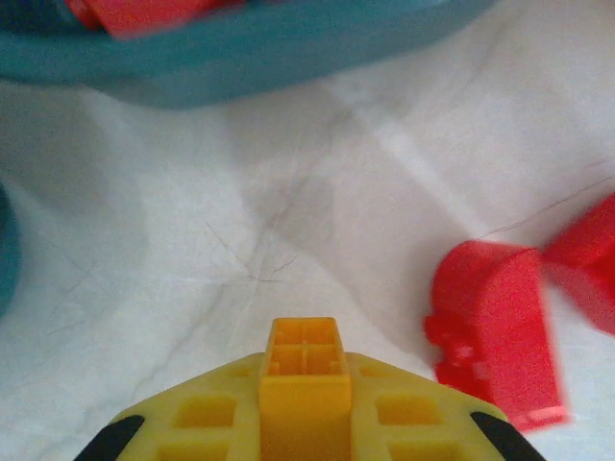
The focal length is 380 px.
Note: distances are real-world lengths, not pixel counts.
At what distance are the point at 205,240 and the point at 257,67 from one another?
0.06 metres

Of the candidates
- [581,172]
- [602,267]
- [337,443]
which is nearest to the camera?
[337,443]

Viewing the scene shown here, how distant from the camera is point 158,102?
0.12 m

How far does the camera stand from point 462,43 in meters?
0.12

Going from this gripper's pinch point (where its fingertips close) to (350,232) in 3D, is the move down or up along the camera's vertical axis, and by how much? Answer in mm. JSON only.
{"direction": "up", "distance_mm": 35}

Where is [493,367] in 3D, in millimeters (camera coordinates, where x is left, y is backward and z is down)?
(-49, -95, 35)

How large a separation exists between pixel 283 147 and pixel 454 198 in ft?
0.19

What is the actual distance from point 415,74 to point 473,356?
87 mm

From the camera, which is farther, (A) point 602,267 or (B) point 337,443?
(A) point 602,267

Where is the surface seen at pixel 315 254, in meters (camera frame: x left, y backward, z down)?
(-0.004, -0.123, 0.008)

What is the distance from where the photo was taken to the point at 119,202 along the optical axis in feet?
0.39

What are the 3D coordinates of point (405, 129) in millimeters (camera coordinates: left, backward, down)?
(-34, -122, -33)

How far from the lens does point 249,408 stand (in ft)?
0.21

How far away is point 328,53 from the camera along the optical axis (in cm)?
11.2

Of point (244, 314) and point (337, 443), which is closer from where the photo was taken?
point (337, 443)

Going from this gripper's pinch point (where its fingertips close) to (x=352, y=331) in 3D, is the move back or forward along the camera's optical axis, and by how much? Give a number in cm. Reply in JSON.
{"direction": "forward", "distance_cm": 3.3}

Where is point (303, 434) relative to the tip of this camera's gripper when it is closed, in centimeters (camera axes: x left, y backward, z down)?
(0.1, 2.9, -0.1)

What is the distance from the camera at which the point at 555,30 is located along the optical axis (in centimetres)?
12.2

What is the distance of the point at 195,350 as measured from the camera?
12.4 centimetres

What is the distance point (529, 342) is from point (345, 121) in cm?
8.2

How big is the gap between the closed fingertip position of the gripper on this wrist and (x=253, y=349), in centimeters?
3.6

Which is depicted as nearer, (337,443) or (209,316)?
(337,443)

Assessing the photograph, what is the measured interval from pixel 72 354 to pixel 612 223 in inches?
6.73

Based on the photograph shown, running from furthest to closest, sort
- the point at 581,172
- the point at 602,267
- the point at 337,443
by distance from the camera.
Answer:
the point at 581,172
the point at 602,267
the point at 337,443

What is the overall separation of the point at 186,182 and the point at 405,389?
88 millimetres

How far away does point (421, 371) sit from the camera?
0.417 feet

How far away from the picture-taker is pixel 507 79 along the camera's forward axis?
4.83 inches
